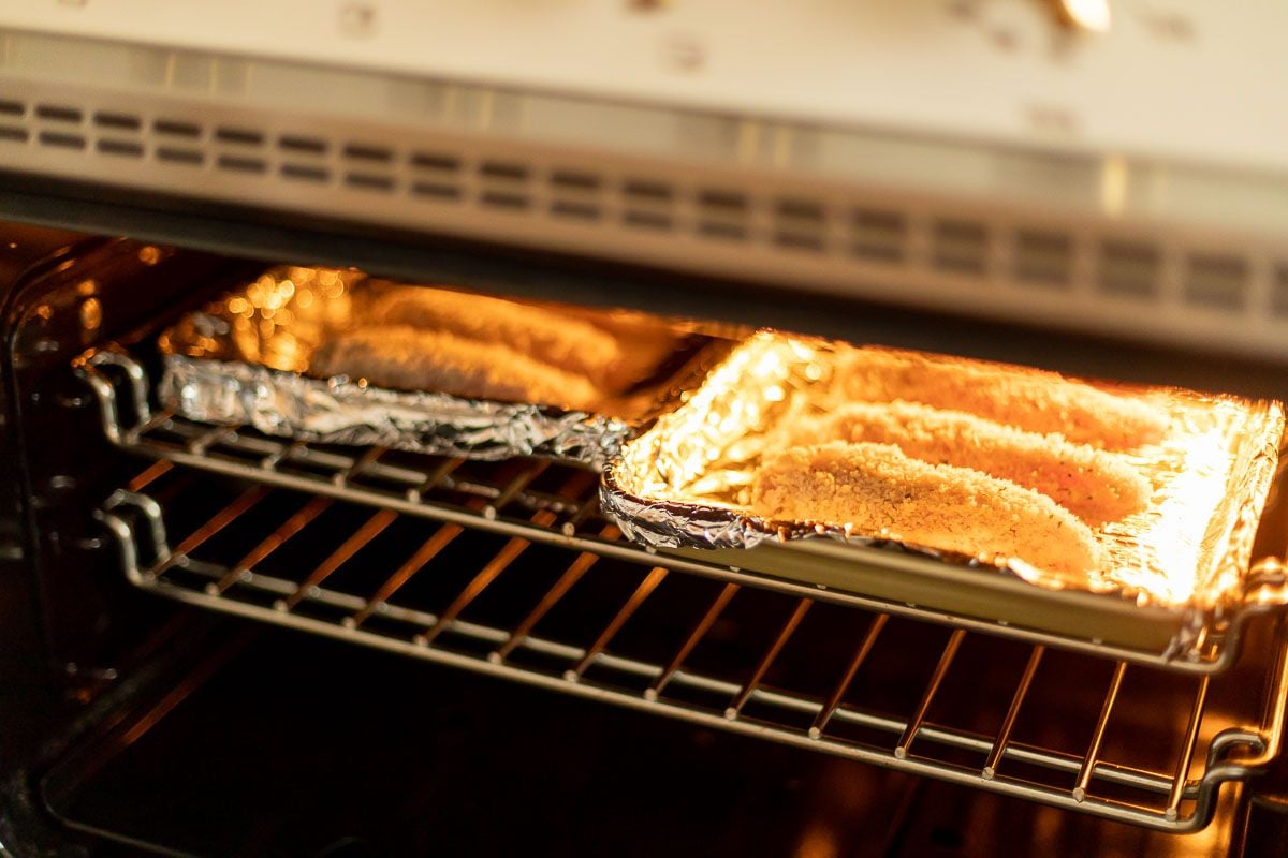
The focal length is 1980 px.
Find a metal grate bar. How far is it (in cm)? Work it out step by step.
Location: (491, 502)
Edge pixels: (103, 412), (1221, 664)
Span in pixels = sqrt((1221 - 103)**2 + (664 - 412)**2) = 1146 px
Physical span ~ 42.0 cm
Depth = focal length * physical span / span in pixels = 1980 * 42.0 / 1146 = 72.6 cm
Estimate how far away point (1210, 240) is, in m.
0.497
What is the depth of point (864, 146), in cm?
51.0
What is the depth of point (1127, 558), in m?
0.673
